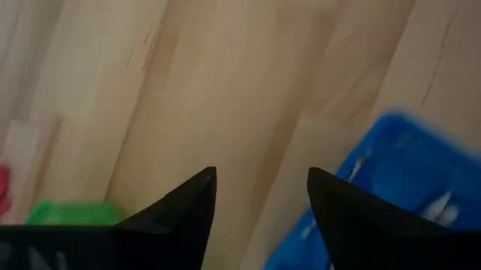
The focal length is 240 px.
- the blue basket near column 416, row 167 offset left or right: 0.108 meters to the right
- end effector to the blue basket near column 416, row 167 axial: 0.051 meters
